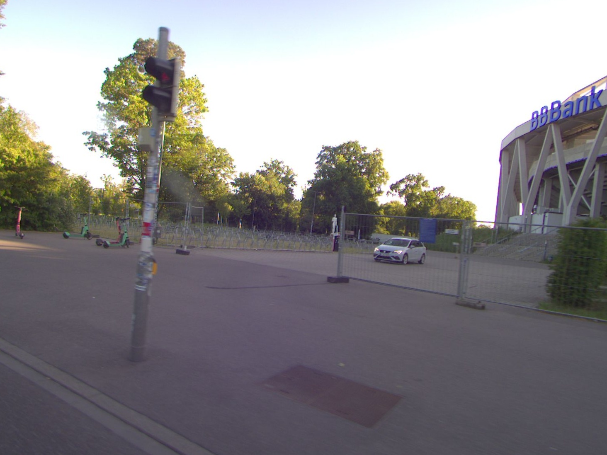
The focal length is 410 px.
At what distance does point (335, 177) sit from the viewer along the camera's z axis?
71407mm

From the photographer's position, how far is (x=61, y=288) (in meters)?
7.71

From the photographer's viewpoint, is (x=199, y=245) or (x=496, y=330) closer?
(x=496, y=330)

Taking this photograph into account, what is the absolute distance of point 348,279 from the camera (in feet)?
40.1

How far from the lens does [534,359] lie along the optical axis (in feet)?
20.0

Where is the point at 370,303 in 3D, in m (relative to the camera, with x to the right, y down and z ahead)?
(1.48, 1.66, 9.28)

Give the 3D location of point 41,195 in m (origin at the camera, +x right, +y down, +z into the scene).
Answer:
(-13.39, -1.55, 20.04)

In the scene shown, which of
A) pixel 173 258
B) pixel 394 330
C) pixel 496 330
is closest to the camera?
pixel 394 330

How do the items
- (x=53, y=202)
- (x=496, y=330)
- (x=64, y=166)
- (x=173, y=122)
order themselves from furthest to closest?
(x=64, y=166)
(x=53, y=202)
(x=496, y=330)
(x=173, y=122)

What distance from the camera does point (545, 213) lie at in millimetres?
67379

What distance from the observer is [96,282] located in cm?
860

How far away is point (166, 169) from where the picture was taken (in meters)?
45.8

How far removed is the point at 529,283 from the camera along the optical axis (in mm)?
18462

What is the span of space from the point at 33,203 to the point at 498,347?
21088 millimetres

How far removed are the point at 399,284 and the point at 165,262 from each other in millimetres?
7693

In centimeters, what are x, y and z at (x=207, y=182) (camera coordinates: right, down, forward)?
(-1845, -818, 7706)

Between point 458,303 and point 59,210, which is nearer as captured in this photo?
point 458,303

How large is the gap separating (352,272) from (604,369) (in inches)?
400

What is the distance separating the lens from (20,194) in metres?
19.1

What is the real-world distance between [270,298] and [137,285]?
2.97 metres

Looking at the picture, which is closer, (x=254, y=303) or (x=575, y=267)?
(x=254, y=303)

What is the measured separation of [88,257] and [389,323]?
994 cm

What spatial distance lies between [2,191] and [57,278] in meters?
13.8
